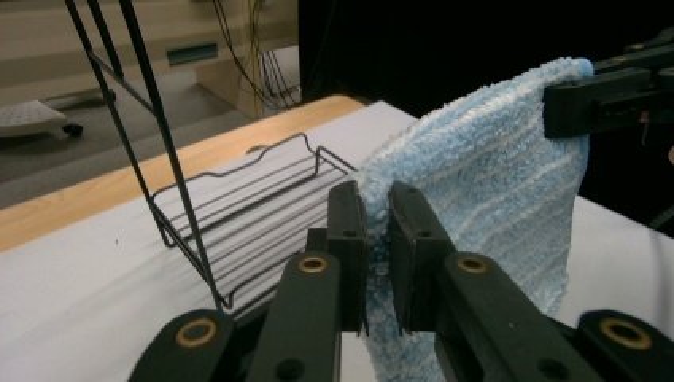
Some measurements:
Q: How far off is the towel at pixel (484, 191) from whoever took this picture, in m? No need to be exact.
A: 0.14 m.
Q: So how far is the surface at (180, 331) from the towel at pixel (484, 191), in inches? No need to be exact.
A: Around 5 in.
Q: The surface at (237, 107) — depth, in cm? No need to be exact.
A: Roughly 186 cm.
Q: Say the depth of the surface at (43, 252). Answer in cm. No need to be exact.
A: Estimated at 32 cm.
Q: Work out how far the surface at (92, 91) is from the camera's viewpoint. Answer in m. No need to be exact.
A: Estimated at 1.83 m.
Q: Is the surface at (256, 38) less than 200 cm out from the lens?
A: Yes
